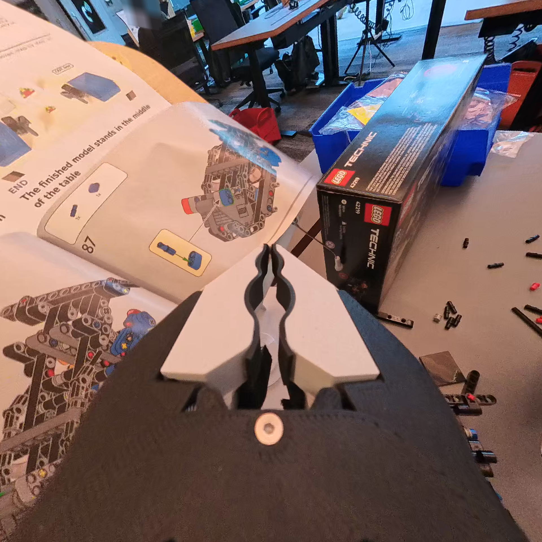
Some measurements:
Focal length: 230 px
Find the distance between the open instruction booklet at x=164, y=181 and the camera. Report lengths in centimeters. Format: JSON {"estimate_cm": 16.1}
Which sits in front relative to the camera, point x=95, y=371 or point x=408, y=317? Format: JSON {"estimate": "point x=95, y=371"}
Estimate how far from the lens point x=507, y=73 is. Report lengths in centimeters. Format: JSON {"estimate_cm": 39.6}
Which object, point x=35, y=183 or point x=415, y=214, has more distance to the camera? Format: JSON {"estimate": "point x=415, y=214"}
